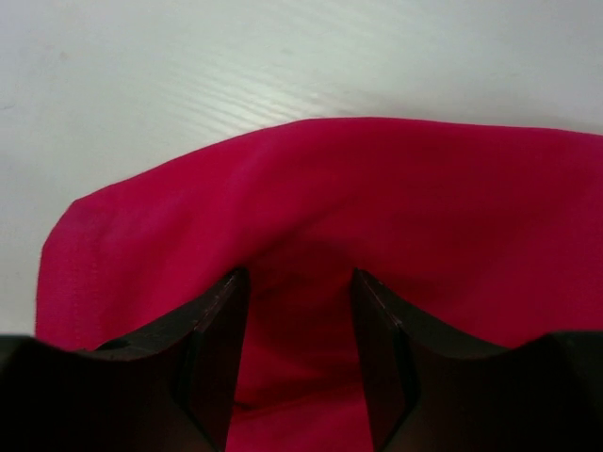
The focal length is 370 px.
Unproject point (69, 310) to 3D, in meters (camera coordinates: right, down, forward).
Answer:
(-0.095, 0.036, 0.152)

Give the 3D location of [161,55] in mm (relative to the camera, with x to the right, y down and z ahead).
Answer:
(-58, -72, 155)

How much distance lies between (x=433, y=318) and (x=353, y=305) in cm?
5.0

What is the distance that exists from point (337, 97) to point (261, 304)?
8.7cm

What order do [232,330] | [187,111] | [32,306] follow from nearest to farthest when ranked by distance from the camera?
[232,330] < [187,111] < [32,306]

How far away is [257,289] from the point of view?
0.149m

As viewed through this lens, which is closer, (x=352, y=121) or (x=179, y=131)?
(x=352, y=121)

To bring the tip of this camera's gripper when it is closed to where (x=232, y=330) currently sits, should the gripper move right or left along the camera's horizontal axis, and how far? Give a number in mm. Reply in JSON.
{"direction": "left", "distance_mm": 21}

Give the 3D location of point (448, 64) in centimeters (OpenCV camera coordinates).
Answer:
(5.6, -5.9, 13.6)

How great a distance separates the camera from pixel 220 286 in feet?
0.391

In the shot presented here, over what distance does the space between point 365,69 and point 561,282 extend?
4.22 inches

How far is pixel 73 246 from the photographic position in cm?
15.2

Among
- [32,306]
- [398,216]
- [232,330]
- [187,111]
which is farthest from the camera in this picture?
[32,306]

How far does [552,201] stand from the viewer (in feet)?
0.429

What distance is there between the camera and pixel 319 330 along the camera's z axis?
0.148m

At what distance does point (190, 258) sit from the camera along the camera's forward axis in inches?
5.63

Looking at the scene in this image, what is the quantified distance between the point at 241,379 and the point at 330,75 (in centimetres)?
12.7

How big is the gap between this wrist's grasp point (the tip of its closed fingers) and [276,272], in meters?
0.009

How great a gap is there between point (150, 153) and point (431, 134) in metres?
0.116

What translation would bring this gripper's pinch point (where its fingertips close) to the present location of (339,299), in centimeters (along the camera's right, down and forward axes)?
(1.6, 0.9, -0.3)

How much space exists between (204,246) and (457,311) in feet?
0.323

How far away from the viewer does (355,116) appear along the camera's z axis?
5.71 inches

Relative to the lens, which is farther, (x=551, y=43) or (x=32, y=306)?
(x=32, y=306)

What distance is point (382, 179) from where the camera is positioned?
136mm

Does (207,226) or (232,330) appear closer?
(232,330)

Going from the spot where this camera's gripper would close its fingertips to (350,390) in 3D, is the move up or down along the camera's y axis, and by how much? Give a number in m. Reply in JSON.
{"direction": "down", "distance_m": 0.046}

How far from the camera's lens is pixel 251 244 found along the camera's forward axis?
0.458ft
